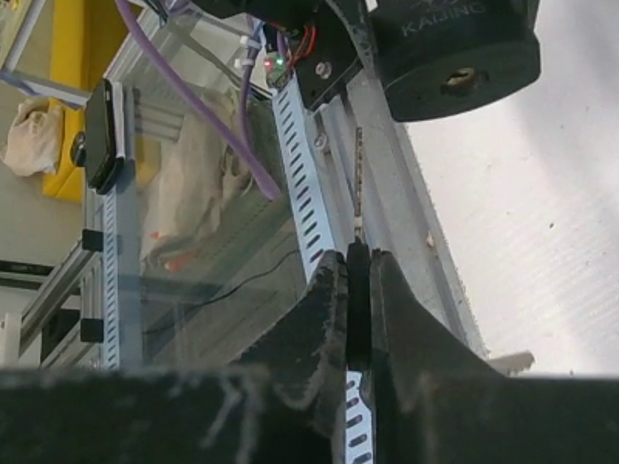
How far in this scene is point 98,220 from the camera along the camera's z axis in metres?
0.84

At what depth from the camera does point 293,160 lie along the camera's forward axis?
491 millimetres

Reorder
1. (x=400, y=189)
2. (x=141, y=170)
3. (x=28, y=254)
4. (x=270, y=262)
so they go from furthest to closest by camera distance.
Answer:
(x=28, y=254), (x=141, y=170), (x=270, y=262), (x=400, y=189)

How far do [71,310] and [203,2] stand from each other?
1.864 ft

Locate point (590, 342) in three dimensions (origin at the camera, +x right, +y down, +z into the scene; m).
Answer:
(0.128, 0.050, 0.266)

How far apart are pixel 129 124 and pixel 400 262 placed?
1.867ft

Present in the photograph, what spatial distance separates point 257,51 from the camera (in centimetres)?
57.4

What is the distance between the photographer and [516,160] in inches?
12.35

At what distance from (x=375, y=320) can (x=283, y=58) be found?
1.506 ft

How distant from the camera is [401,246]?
37.8 centimetres

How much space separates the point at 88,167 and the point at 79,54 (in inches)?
81.97

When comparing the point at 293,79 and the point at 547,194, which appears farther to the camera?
the point at 293,79

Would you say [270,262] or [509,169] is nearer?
[509,169]

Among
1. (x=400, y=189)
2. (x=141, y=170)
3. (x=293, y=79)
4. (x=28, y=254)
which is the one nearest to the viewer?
(x=400, y=189)

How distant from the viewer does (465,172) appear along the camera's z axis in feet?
1.12

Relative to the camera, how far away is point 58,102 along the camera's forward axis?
104.28 inches

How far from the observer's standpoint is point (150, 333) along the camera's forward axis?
73.0cm

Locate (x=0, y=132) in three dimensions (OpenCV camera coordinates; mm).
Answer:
(-1345, -441, 2733)

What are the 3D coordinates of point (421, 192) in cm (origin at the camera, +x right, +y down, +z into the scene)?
(7.0, -2.5, 37.0)

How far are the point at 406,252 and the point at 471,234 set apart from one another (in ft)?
0.17

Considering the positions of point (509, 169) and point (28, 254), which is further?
point (28, 254)

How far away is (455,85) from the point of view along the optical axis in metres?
0.21

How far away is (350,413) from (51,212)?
2890mm
